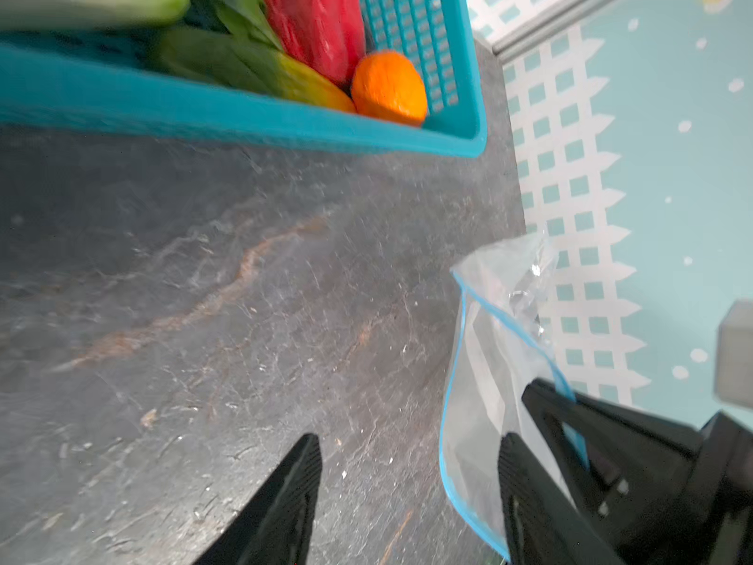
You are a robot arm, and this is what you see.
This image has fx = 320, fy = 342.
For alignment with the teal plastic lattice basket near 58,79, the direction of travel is left.
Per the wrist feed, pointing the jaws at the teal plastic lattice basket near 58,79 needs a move up.
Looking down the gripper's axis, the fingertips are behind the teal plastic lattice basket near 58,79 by 4 cm.
